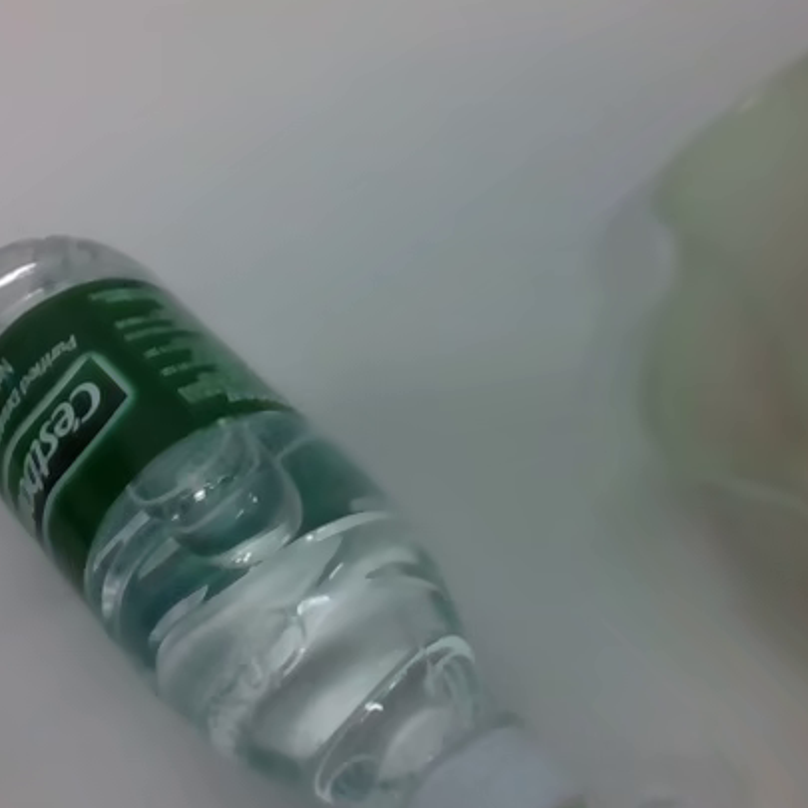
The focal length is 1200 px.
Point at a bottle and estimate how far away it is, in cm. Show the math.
Pixel: (232, 551)
Edges: (144, 669), (370, 482)
Size in the image = sqrt((370 - 144)**2 + (669 - 482)**2) = 293 px
Physical size ~ 5.5 cm
Distance from the camera = focal length * physical size / size in the image = 1200 * 5.5 / 293 = 22.5 cm
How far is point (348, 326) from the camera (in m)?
0.327
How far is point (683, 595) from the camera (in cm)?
26.8
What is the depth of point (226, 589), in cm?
21.8
